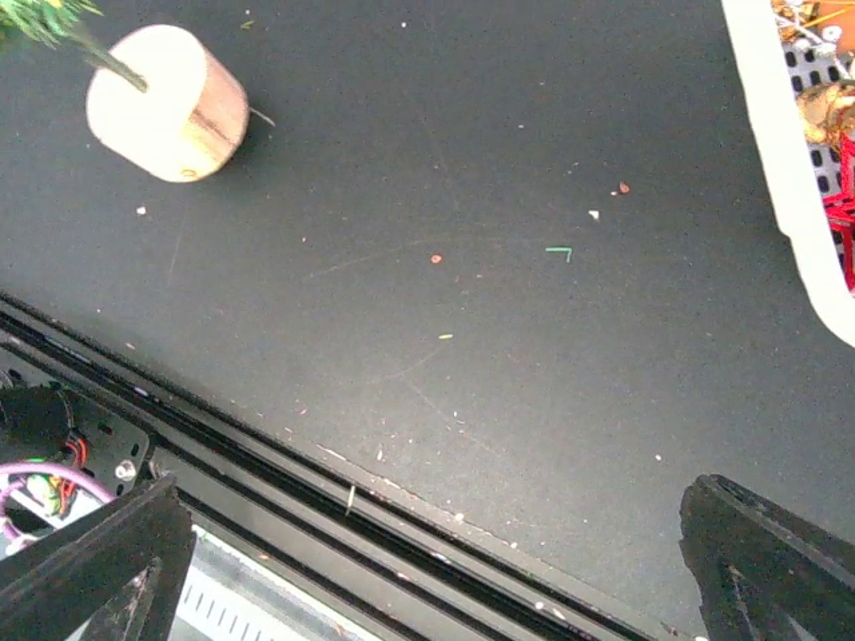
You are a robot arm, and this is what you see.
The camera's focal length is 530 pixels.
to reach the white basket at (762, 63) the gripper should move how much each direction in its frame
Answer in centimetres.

Approximately 14.2 cm to the right, 7.5 cm up and 18.4 cm forward.

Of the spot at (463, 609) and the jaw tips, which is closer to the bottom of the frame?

The spot at (463, 609) is closer to the bottom edge than the jaw tips.

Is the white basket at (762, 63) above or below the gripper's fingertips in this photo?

In the photo, the white basket at (762, 63) is above the gripper's fingertips.

